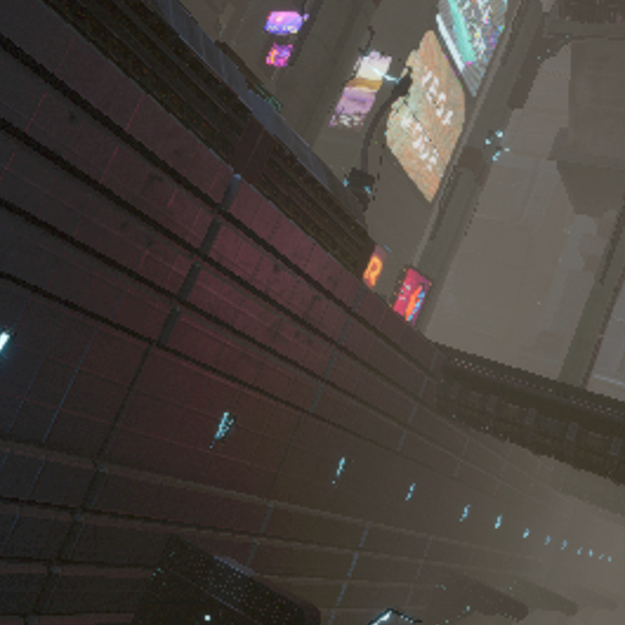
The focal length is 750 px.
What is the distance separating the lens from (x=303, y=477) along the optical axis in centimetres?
2005

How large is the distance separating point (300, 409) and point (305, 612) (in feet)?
18.8

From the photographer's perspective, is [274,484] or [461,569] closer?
[274,484]

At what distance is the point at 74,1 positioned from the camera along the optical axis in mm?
11649

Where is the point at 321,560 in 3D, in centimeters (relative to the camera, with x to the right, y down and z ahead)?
(33, 710, 2170)

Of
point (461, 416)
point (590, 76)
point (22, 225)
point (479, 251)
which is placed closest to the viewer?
point (22, 225)

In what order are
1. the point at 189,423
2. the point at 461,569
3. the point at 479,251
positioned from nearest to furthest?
the point at 189,423, the point at 461,569, the point at 479,251

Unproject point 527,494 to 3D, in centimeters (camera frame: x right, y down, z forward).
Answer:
(1150, 966, 3954)

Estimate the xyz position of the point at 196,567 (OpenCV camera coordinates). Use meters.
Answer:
(-2.26, 5.09, 15.27)

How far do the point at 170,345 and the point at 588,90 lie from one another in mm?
29556

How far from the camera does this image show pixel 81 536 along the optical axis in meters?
13.8

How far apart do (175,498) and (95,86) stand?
832cm

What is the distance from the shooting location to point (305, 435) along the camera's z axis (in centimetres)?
1957

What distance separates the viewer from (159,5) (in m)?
13.0

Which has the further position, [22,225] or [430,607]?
[430,607]

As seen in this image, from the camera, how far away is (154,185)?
42.7ft

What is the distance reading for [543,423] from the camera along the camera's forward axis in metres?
23.1

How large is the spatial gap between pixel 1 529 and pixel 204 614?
4.63 meters

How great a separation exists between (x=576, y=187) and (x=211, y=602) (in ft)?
108

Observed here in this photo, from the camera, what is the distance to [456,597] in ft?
98.2

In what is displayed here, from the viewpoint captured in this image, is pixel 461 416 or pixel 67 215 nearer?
pixel 67 215

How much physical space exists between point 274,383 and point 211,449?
6.88ft

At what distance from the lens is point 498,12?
1740 inches
